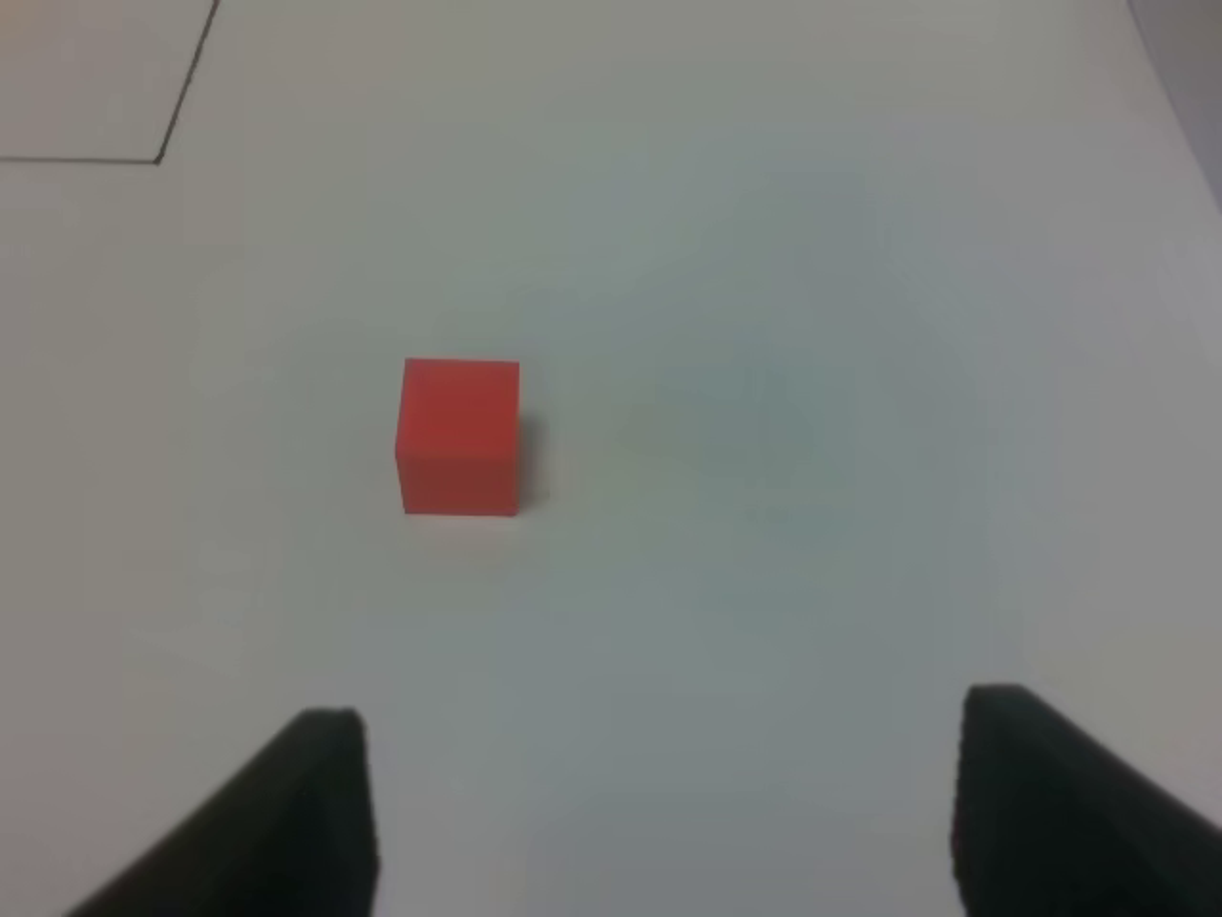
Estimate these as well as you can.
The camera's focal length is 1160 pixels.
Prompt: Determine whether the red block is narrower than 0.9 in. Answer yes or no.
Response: no

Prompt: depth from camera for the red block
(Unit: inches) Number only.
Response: 15

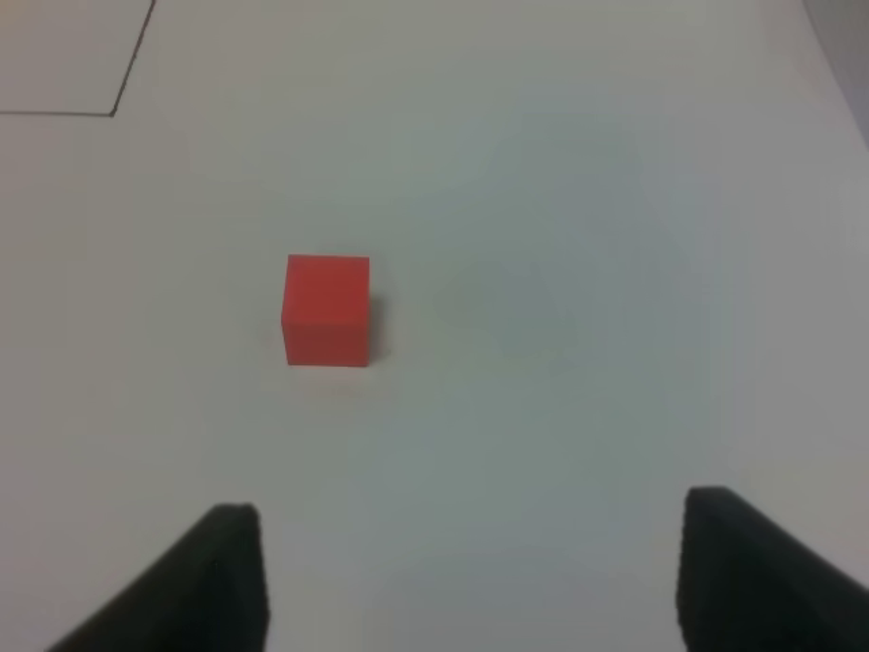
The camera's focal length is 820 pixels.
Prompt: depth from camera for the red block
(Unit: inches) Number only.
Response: 15

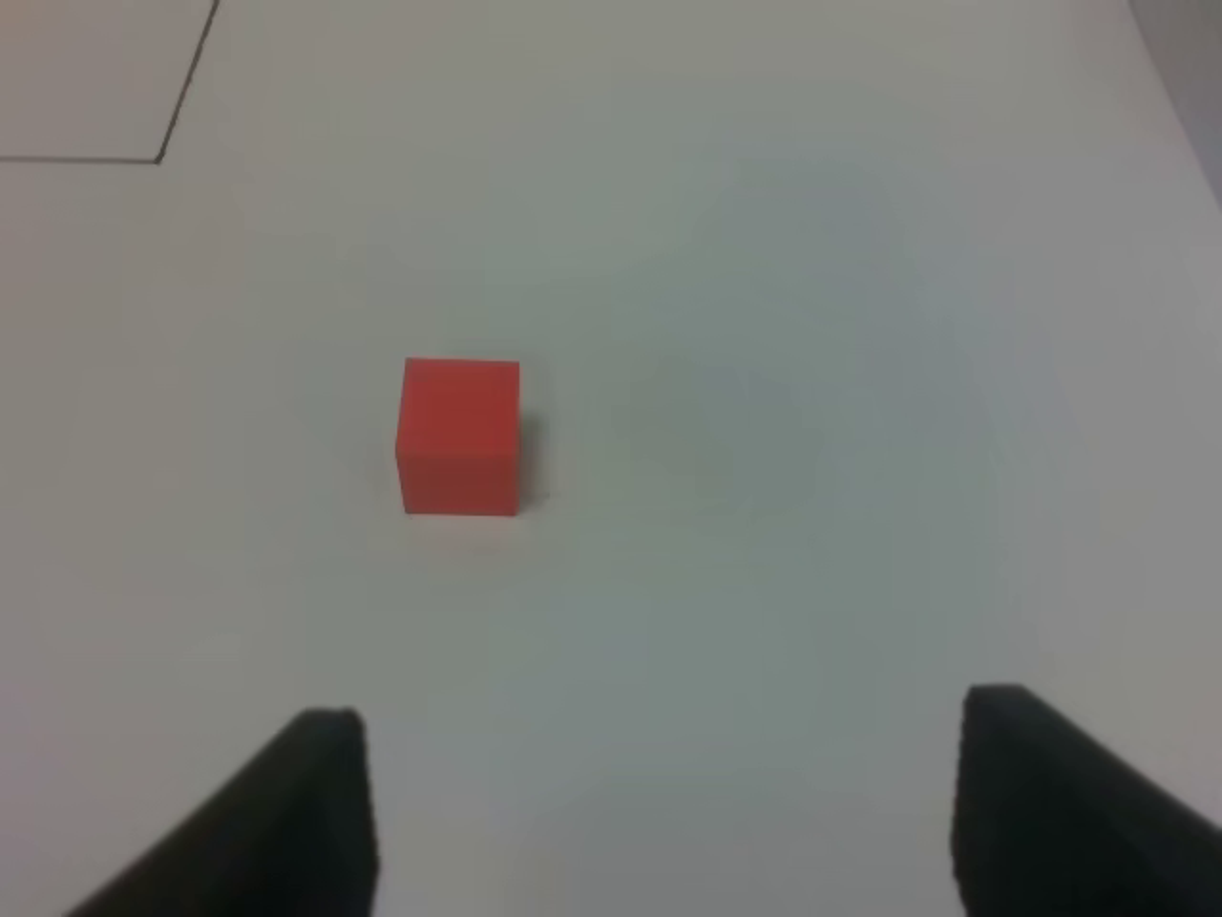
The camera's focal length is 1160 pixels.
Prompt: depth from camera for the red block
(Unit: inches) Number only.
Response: 15

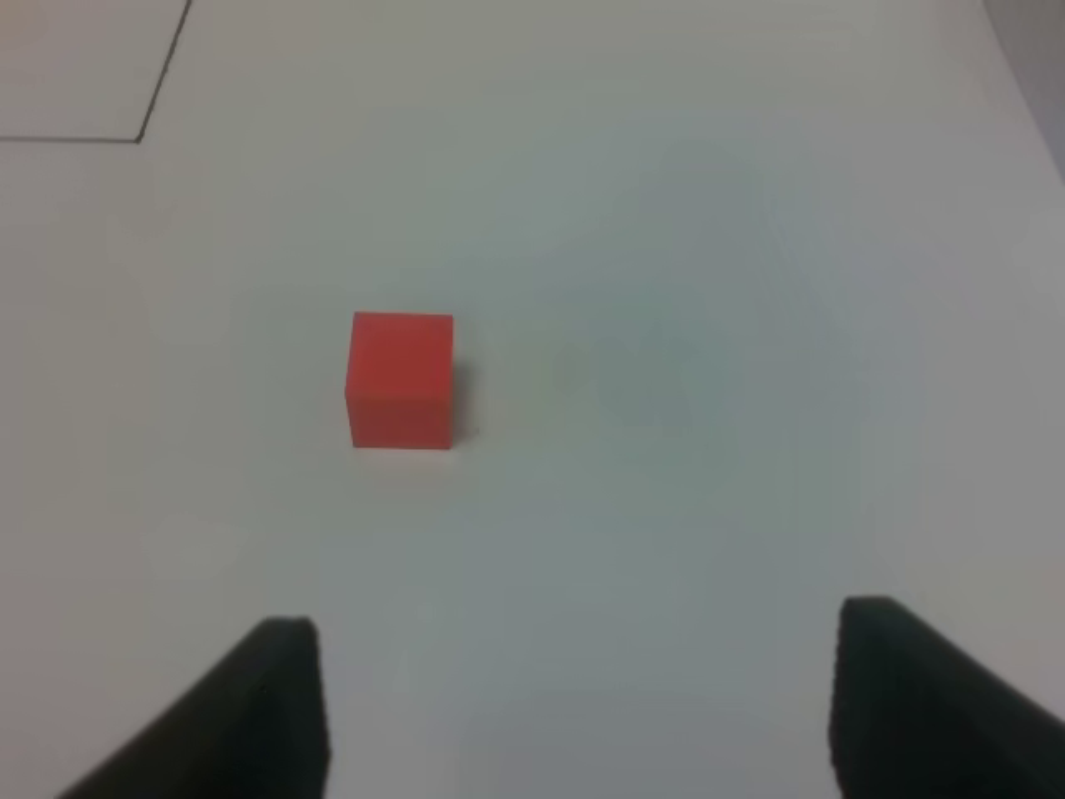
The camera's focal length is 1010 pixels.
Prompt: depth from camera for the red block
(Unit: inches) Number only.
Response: 15

